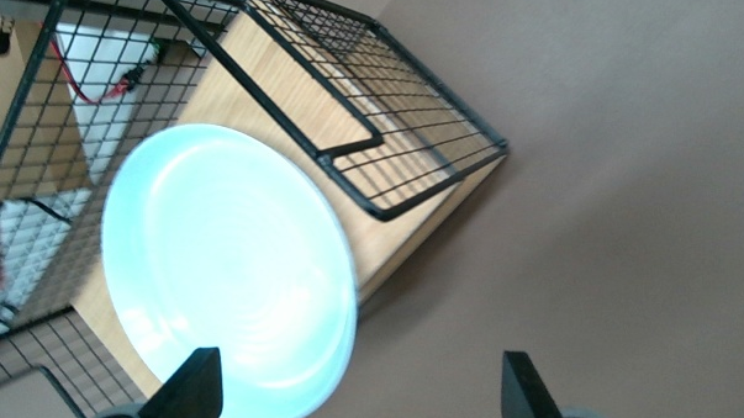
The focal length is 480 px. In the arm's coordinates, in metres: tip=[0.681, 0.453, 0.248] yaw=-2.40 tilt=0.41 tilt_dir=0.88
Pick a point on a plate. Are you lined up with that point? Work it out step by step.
Plate: pixel (226, 253)
Going straight down, the gripper lands at: (504, 211)
Gap right in the image ≈ -0.137 m
Gap up in the image ≈ -0.002 m
Image right, in the arm's axes = (cos(yaw), sin(yaw)) = (cos(-2.40), sin(-2.40)) = (-0.737, -0.675)
Image up, in the arm's axes = (-sin(yaw), cos(yaw)) = (0.675, -0.737)
Move = gap right * image right + gap up * image up = -0.137 * (-0.737, -0.675) + (-0.002) * (0.675, -0.737) = (0.100, 0.094) m
Target = tip + move = (0.681, 0.453) + (0.100, 0.094) = (0.781, 0.547) m
Length of the move = sqrt(0.100^2 + 0.094^2) = 0.137 m
Lined up (within 0.02 m)? 0.137 >= 0.02, so no
